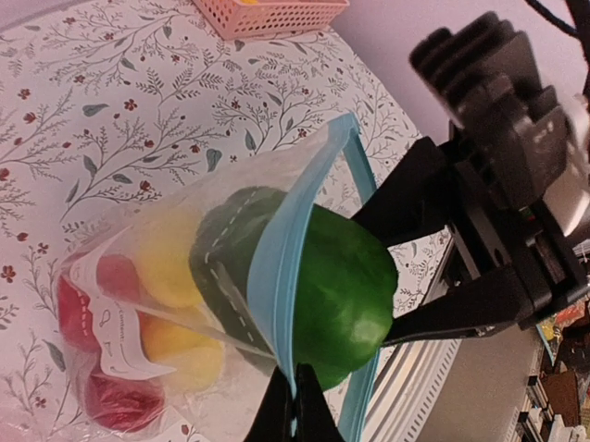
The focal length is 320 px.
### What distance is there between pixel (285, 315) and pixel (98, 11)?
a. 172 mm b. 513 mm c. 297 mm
b

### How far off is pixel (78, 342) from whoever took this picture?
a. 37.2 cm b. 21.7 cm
b

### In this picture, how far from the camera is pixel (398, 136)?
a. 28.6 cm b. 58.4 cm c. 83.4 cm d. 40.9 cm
b

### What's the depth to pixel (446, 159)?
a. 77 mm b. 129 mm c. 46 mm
b

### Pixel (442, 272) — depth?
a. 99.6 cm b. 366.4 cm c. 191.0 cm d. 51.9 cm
d

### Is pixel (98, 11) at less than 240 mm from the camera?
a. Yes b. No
b

